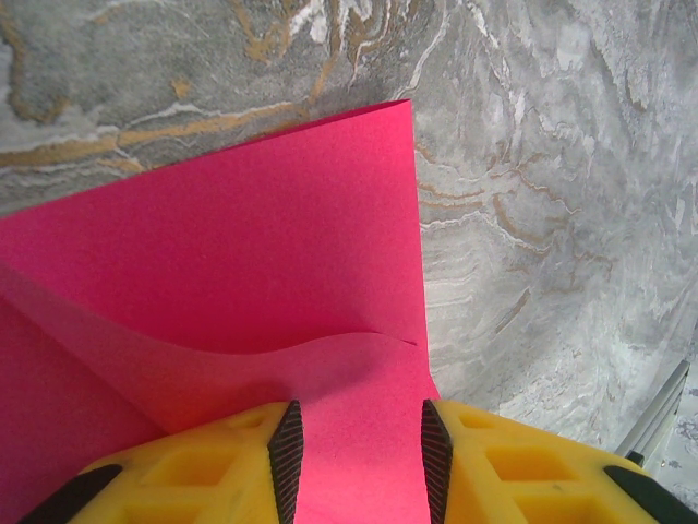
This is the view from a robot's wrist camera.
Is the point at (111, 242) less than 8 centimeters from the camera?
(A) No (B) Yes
B
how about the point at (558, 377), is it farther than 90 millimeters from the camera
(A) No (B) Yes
B
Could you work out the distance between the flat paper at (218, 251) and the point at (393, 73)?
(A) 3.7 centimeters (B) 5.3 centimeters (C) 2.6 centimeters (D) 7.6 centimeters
B
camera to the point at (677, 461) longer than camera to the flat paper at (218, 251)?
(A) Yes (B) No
A
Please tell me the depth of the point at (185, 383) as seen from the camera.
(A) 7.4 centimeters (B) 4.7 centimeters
A
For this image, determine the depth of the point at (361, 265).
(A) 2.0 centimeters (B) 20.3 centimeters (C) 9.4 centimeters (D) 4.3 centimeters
C
